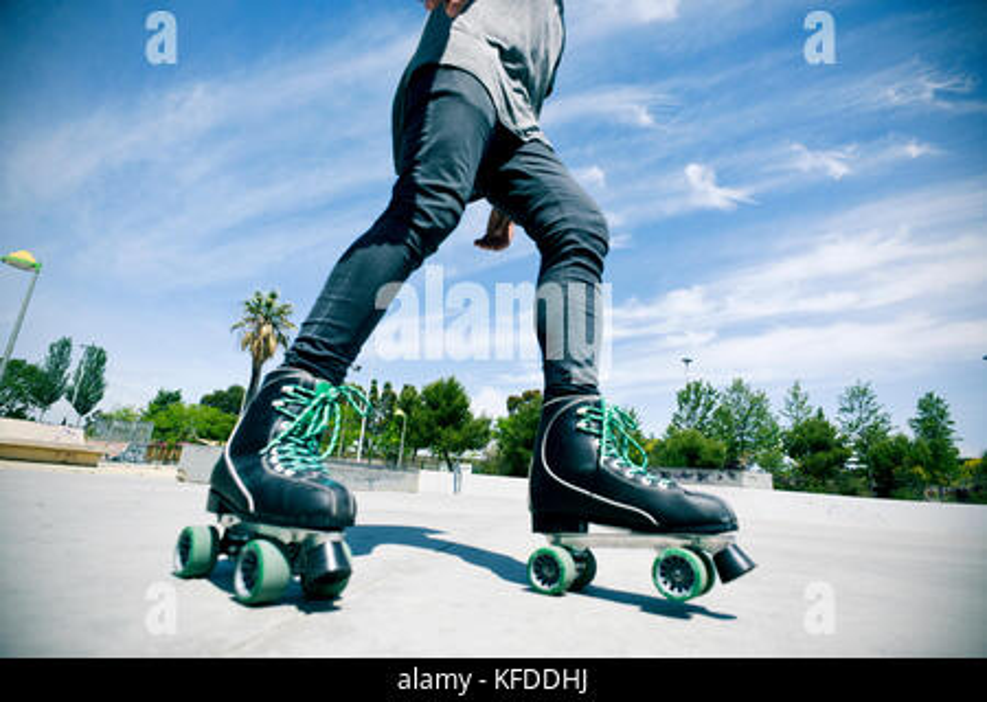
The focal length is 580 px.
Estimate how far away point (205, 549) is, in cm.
67.8
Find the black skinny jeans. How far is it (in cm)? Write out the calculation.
Location: (435, 207)
Edge pixels: (312, 308), (593, 202)
Apparent span = √((593 − 312)² + (308 − 202)²) = 300 px
Physical span ≈ 48.7 cm
Distance from the camera = focal length × physical span / apparent span = 580 × 48.7 / 300 = 94.2 cm
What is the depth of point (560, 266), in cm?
105.0
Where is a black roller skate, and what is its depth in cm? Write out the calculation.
Location: (279, 494)
Edge pixels: (253, 602), (308, 374)
Apparent span = √((308 − 253)² + (602 − 374)²) = 235 px
Physical span ≈ 27.4 cm
Distance from the camera = focal length × physical span / apparent span = 580 × 27.4 / 235 = 67.6 cm
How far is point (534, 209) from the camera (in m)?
1.105
